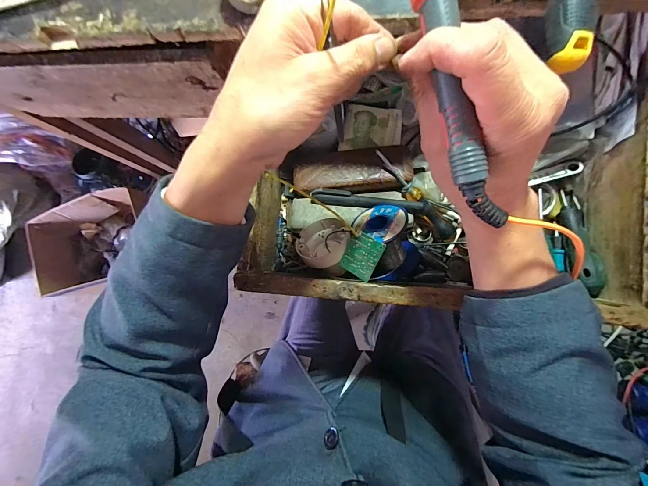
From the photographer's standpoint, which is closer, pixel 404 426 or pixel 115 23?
pixel 115 23

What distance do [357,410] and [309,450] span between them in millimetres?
105

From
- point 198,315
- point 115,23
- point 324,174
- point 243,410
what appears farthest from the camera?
point 243,410

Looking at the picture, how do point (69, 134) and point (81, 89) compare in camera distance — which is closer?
point (81, 89)

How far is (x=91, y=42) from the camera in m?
0.308

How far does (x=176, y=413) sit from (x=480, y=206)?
0.282m

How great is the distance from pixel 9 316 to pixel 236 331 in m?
0.893

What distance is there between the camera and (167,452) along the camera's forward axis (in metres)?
0.247

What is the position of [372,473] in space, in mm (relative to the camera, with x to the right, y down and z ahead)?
(47, 222, 309)

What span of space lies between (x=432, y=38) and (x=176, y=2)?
0.250 meters

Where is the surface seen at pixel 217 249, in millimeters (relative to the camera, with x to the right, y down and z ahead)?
(-80, 5, 241)

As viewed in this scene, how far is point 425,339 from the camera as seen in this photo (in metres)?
0.530

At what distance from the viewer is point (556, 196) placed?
0.378 metres

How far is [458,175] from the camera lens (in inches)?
7.24

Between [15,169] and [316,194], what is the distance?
45.36 inches

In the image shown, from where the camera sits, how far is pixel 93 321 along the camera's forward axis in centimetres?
26.9

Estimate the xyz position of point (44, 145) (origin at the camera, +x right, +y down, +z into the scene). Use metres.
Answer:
(-0.905, -0.314, 1.038)

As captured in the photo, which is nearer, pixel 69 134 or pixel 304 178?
pixel 304 178

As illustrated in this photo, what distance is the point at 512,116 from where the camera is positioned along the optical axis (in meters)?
0.162

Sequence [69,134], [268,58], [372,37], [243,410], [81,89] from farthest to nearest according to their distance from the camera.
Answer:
1. [69,134]
2. [243,410]
3. [81,89]
4. [372,37]
5. [268,58]

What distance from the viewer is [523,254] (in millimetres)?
230

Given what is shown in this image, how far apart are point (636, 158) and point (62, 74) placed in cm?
65.7

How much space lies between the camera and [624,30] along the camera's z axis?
0.994ft
